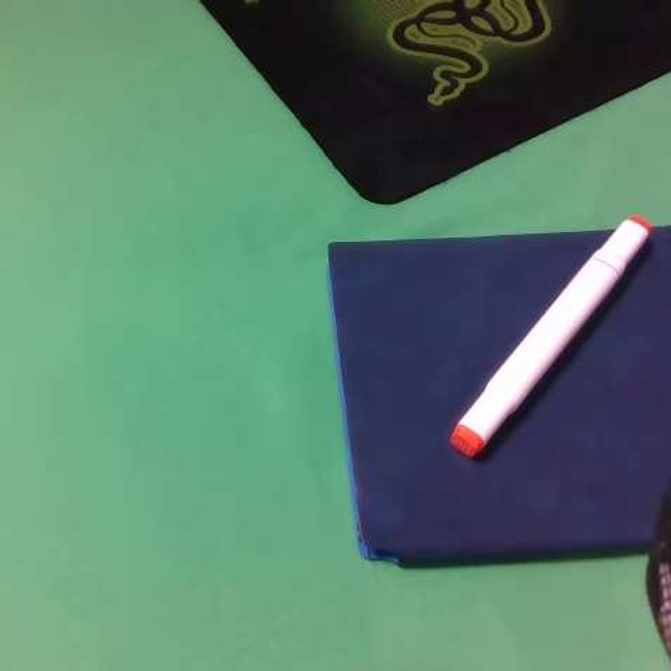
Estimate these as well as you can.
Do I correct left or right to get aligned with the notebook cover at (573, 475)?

Right, no doubt.

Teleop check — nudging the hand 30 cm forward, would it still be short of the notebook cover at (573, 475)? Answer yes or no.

no

